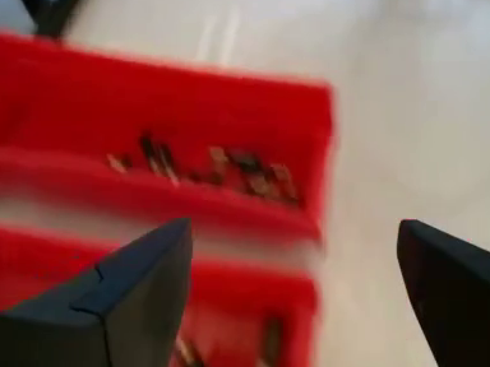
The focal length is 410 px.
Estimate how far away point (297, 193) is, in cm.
34.4
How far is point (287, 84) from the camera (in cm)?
28.6
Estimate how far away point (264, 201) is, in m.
0.340
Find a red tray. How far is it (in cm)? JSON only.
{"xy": [14, 108], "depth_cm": 35.8}
